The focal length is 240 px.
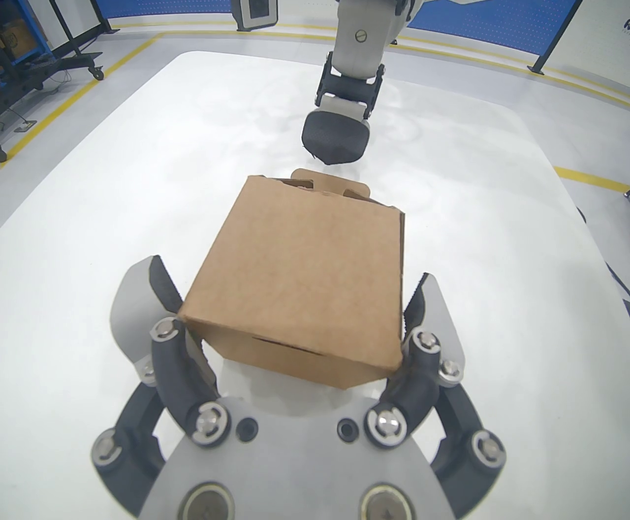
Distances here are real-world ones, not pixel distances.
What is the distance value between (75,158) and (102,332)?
8.40 inches

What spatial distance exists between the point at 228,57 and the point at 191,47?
238.9cm

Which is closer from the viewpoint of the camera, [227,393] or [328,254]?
[328,254]

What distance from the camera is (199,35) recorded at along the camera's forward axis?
2.112m

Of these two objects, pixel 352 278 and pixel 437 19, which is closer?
pixel 352 278

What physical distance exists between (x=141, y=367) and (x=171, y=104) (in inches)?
13.86

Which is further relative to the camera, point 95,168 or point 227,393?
point 95,168

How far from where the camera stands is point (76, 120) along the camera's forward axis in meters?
1.353

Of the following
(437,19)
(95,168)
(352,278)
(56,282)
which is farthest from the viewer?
(437,19)

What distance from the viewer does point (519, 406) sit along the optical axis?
0.147 metres

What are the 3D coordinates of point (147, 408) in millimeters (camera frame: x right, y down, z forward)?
(-51, 48, 75)

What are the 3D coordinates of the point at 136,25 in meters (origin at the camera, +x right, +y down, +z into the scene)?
(-1.760, -2.545, 2.241)

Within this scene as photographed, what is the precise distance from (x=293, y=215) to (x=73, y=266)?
19.1 cm

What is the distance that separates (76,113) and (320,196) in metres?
2.175

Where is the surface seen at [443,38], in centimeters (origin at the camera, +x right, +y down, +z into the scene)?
(135.3, -213.8, 204.5)

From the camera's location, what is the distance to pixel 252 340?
85 millimetres

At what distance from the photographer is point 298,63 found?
38.5cm

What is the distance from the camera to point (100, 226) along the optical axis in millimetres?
197

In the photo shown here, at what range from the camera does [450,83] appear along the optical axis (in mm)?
1740

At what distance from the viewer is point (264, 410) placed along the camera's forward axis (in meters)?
0.138

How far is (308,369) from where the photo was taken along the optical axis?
0.109m

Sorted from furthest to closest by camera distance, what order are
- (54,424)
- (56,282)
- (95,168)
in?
1. (95,168)
2. (56,282)
3. (54,424)

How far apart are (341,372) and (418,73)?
251.8 cm
